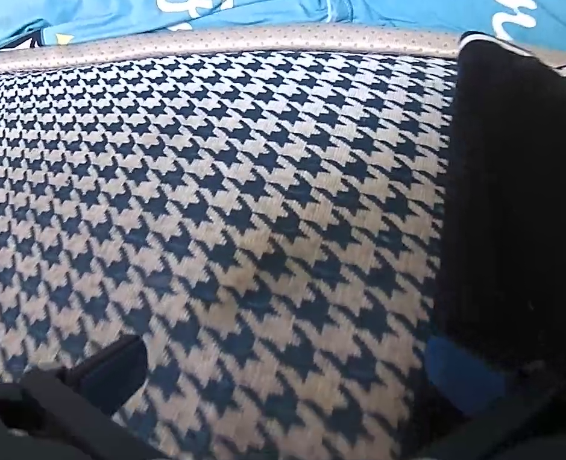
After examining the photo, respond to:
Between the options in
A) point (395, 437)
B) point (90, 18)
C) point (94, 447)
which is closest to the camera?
point (94, 447)

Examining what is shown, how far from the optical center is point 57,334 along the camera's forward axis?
0.192 metres

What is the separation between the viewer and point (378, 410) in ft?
0.502

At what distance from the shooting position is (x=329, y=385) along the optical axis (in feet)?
0.535

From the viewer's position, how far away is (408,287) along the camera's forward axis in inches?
7.45

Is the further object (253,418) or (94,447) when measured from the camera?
(253,418)

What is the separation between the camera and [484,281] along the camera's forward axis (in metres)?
0.161

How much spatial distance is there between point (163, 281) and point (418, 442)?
0.439 feet

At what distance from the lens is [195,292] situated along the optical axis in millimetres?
201

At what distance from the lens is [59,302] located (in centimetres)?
20.6

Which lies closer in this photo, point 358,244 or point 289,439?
point 289,439

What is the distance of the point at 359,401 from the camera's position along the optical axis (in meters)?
0.157

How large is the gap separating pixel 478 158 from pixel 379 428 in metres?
0.125

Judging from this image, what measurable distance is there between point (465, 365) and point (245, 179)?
17.0cm

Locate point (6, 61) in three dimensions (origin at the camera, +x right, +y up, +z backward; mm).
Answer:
(-327, 200, -430)

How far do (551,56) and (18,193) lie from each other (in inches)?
16.75

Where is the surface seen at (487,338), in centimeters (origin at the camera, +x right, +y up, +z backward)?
(7.5, -4.0, -14.9)

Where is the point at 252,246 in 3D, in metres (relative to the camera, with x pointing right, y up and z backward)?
(-0.015, -0.008, -0.216)

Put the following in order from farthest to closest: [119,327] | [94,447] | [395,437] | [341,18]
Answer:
[341,18] > [119,327] > [395,437] > [94,447]

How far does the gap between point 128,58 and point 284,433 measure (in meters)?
0.379

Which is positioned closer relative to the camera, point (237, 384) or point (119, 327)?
point (237, 384)

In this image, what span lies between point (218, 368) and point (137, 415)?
1.53 inches

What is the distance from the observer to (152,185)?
25.4 centimetres
